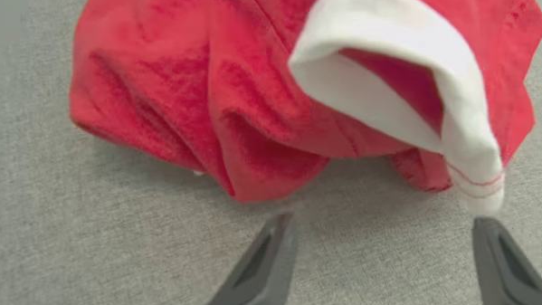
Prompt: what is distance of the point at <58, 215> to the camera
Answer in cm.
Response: Somewhere near 19.5 centimetres.

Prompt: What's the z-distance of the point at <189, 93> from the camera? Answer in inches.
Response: Somewhere near 6.5 inches.

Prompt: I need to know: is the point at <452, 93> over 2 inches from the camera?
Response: Yep

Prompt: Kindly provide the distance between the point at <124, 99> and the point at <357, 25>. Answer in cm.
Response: Estimated: 10.8 centimetres.

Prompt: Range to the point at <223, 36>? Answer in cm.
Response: It's 15.4 centimetres away.

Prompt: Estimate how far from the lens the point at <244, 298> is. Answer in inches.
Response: It's about 3.2 inches away.

